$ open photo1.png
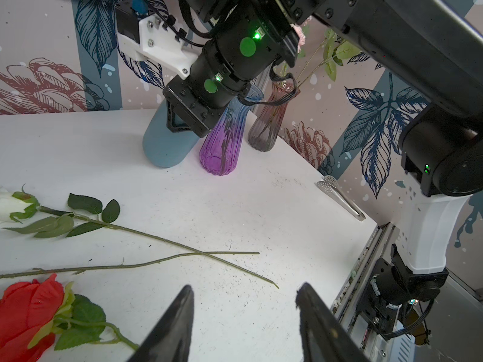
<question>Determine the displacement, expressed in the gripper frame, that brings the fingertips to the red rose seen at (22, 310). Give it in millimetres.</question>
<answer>left by 239 millimetres, down by 132 millimetres, forward by 77 millimetres</answer>
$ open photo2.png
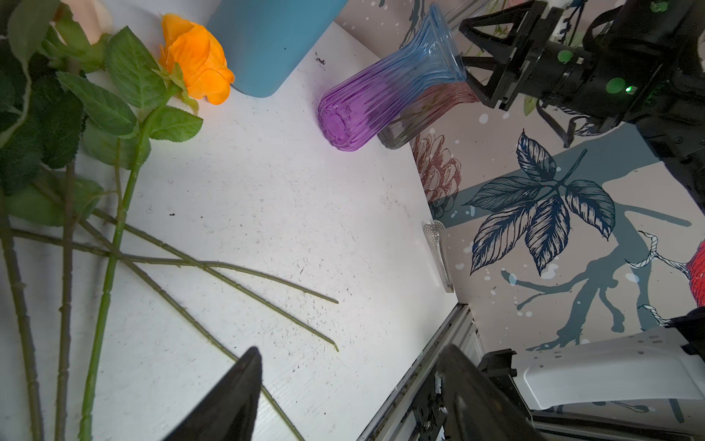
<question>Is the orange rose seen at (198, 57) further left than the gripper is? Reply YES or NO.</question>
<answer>YES</answer>
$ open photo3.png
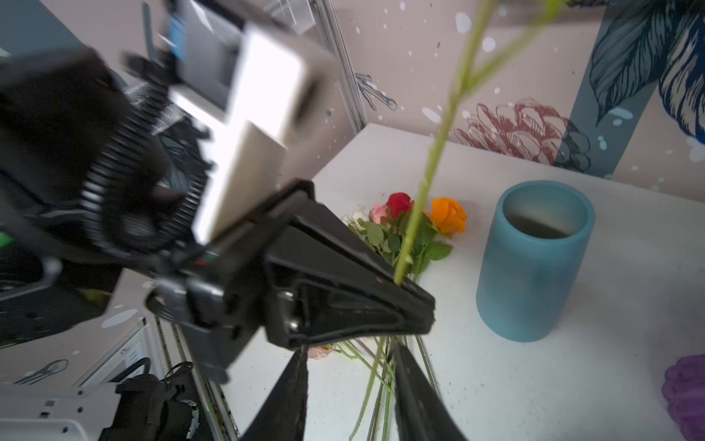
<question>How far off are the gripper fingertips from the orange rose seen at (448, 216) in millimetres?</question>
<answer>398 millimetres</answer>
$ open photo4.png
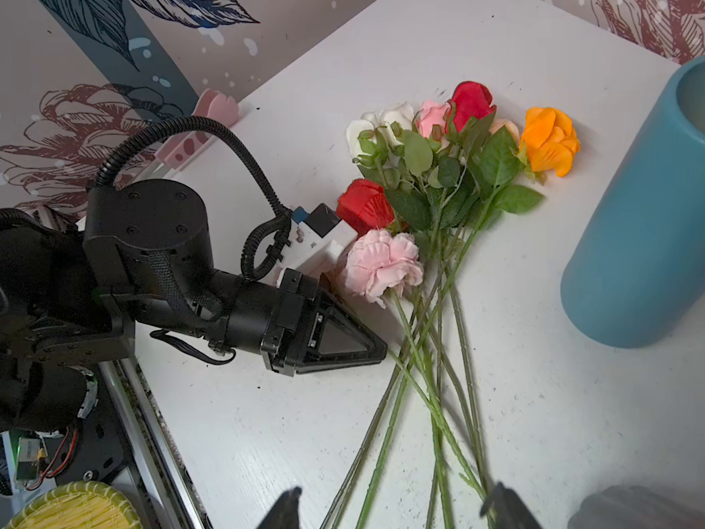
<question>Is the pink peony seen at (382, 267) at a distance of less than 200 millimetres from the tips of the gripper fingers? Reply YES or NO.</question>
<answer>NO</answer>
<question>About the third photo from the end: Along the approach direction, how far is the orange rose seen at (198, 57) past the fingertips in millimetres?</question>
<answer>212 millimetres</answer>
